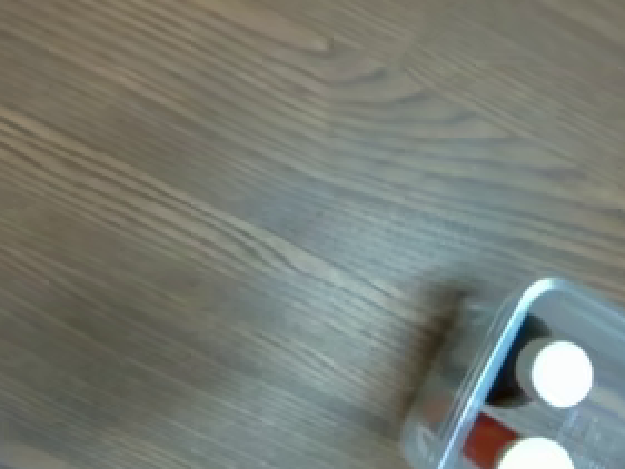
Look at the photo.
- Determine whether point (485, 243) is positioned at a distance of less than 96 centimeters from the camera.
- yep
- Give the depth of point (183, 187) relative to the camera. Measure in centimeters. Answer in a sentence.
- The camera sees point (183, 187) at a depth of 42.1 centimeters.
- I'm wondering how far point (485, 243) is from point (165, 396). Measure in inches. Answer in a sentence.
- The 3D distance between point (165, 396) and point (485, 243) comes to 8.3 inches.
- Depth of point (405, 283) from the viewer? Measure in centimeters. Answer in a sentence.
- Point (405, 283) lies at roughly 43.8 centimeters from the camera.
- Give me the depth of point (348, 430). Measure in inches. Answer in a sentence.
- The depth of point (348, 430) is 16.9 inches.
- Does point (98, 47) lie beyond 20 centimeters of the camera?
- yep
